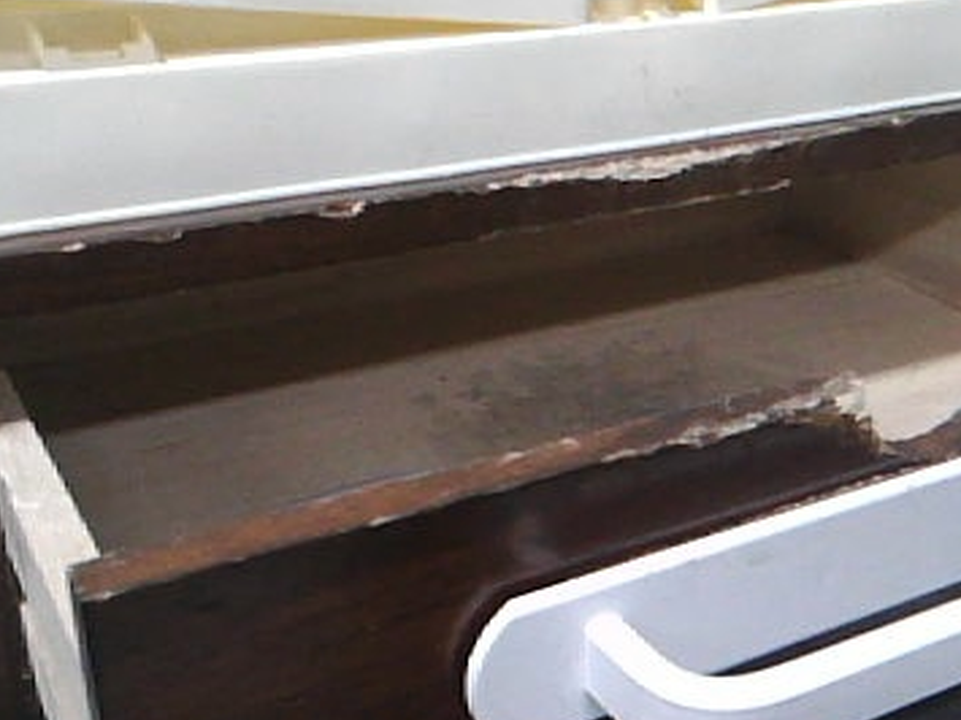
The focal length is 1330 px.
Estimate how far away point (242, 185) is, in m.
0.256
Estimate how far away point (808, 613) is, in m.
0.241
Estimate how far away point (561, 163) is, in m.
0.289
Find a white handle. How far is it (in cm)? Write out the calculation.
Position in the image: (726, 596)
Edges: (861, 491), (926, 695)
Apparent size = sqrt((926 - 861)**2 + (695 - 491)**2) = 214 px
Real size ~ 3.8 cm
Distance = focal length * real size / apparent size = 1330 * 3.8 / 214 = 23.6 cm
